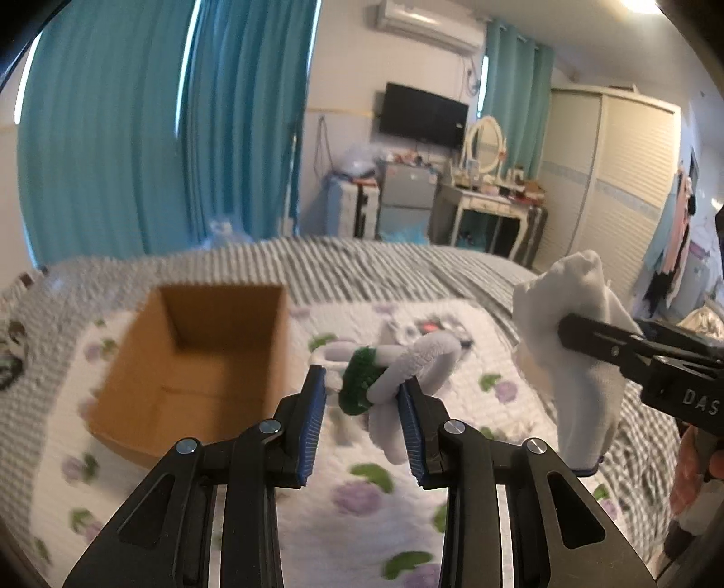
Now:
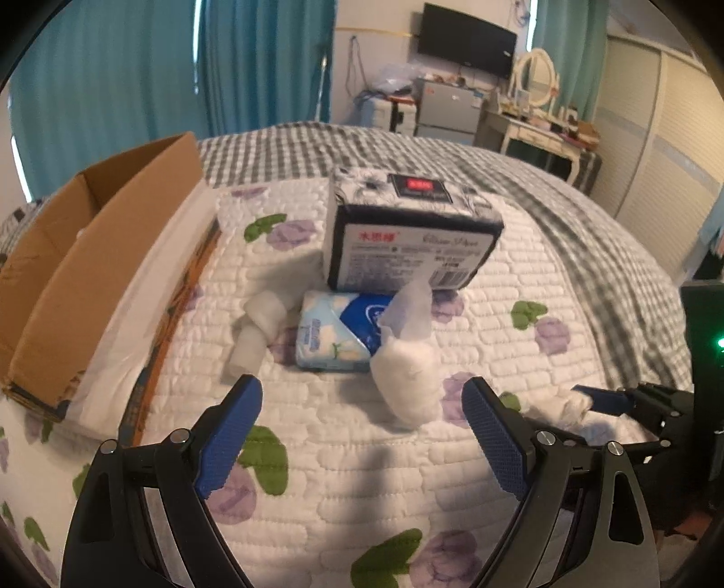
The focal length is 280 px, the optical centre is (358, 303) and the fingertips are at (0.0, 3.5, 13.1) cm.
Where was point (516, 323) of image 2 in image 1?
[482, 388]
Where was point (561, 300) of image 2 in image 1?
[510, 368]
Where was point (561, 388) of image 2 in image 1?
[515, 419]
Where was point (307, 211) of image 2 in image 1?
[347, 332]
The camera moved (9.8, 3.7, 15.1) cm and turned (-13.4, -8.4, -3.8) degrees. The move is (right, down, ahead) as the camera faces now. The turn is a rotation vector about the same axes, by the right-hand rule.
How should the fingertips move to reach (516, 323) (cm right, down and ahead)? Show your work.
Same point in image 1: (482, 388)
Lens distortion: too large to triangulate
Estimated depth ~ 21.8 cm
Right of the camera ~ 13.9 cm
Down from the camera ~ 1.7 cm
Offset = (right, down, depth) - fingertips = (13.9, 1.7, 21.8) - (0.0, 3.5, 13.1) = (13.9, -1.8, 8.7) cm
Is that point where the fingertips would close? no
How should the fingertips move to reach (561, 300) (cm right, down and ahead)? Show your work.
Same point in image 1: (510, 368)
Lens distortion: too large to triangulate
Estimated depth ~ 23.2 cm
Right of the camera ~ 20.8 cm
Down from the camera ~ -0.4 cm
Offset = (right, down, depth) - fingertips = (20.8, -0.4, 23.2) - (0.0, 3.5, 13.1) = (20.8, -3.9, 10.1) cm
Is that point where the fingertips would close? no
